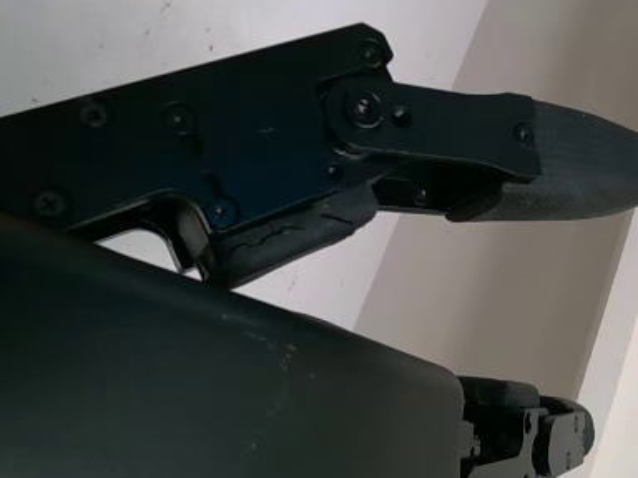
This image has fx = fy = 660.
Along the viewing direction, how far away is the spot at (588, 311)? Answer in m.
0.596 m from the camera.
What depth would a depth sensor at the camera report for the spot at (637, 437)? Answer in m.
0.600 m or so.
How far are the spot at (152, 45) and the spot at (588, 311) from each other? Answer in m.
0.477 m or so.
